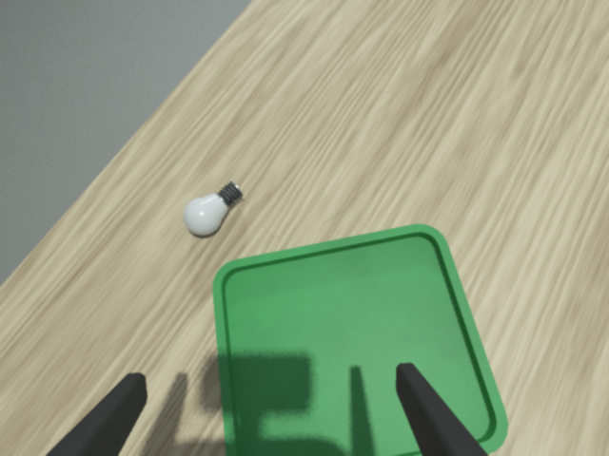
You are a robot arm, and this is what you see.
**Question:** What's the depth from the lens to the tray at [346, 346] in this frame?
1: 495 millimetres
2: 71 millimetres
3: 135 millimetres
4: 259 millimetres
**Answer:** 4: 259 millimetres

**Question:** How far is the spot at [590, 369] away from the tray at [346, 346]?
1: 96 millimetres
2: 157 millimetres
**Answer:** 2: 157 millimetres

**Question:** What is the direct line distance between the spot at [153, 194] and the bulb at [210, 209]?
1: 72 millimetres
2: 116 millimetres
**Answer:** 1: 72 millimetres

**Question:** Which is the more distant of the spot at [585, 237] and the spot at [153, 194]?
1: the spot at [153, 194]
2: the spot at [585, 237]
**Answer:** 1: the spot at [153, 194]

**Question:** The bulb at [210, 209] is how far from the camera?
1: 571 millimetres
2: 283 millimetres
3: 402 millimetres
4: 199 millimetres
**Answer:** 2: 283 millimetres

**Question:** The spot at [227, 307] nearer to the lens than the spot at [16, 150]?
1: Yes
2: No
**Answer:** 1: Yes

